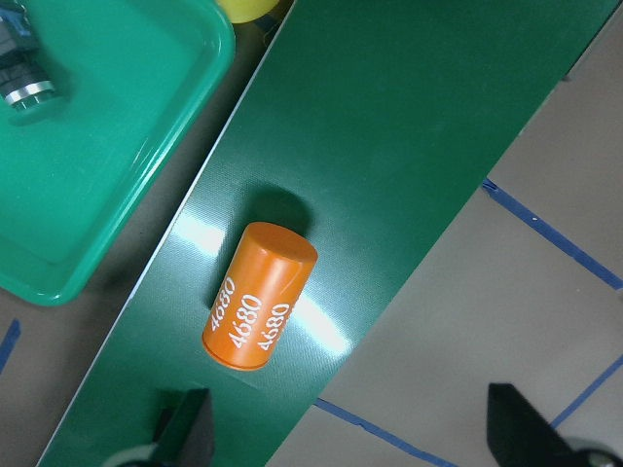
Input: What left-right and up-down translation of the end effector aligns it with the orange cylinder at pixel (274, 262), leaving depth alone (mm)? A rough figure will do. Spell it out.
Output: Left: thirty-three millimetres and up: thirty-four millimetres
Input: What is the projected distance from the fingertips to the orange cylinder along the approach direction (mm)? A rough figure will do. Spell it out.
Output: Eighty-two millimetres
